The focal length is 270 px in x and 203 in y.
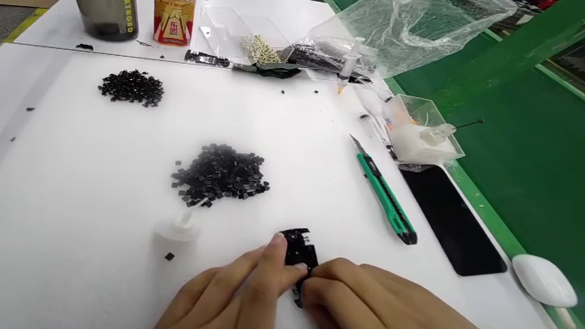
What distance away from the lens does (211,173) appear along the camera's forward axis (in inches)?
10.31

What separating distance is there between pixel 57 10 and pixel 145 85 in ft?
0.97

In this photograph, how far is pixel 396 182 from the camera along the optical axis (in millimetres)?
351

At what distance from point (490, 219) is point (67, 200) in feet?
1.58

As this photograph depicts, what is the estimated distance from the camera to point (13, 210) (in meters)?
0.20

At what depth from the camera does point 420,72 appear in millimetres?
628

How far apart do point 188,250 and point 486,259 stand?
1.025 ft

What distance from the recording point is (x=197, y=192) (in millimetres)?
250

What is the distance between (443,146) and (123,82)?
1.373 feet

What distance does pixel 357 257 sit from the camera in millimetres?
279

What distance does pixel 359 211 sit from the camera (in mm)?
310

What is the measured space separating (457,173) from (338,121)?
0.21 m

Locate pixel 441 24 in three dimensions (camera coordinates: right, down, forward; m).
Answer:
(0.213, -0.264, 0.377)

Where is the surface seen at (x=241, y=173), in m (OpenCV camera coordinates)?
(-0.053, 0.011, 0.274)

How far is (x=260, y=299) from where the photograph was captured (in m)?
0.18

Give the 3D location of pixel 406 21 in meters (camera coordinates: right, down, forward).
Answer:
(0.126, -0.206, 0.282)

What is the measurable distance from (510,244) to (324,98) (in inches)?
12.61

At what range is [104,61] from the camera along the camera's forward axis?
278 millimetres
